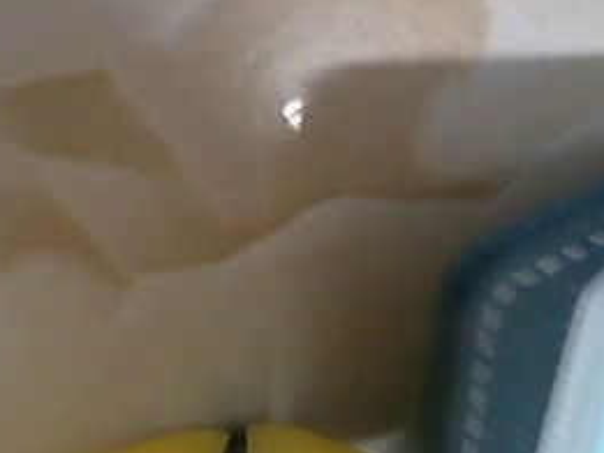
Compute the depth of point (283, 68) in camera coordinates. In metres, please.

around 0.070 m

I need to know if point (5, 394) is closer than 0.05 m to the camera.

no

closest to cam between point (461, 449) and point (107, 114)?

point (107, 114)

Point (503, 414): less than 0.049 m from camera?

no

Please tell me the depth of point (334, 246) as seen from the camera. In metres, please.

around 0.083 m

Looking at this photo, what's the depth of point (299, 262)? In metres, please.

around 0.082 m

